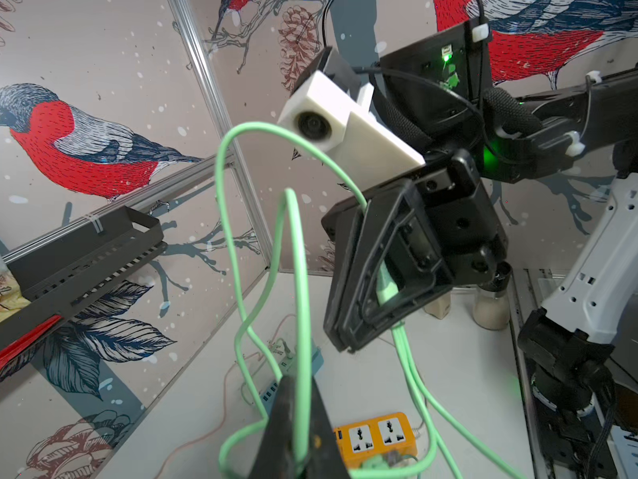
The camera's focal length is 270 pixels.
Input: Where along the depth axis is the spot at pixel (113, 48), counting from the camera, in centimetres?
Output: About 57.3 cm.
Input: Depth to the spot at pixel (540, 410), please. I need it in centimetres.
Output: About 44.7 cm.
Input: Compute the depth of the spot at pixel (344, 314) in camera coordinates. I need it in centimetres.
Output: About 12.7 cm.
Input: The spot at pixel (40, 129) and the spot at pixel (470, 204): which one is nearer to the camera?
Output: The spot at pixel (470, 204).
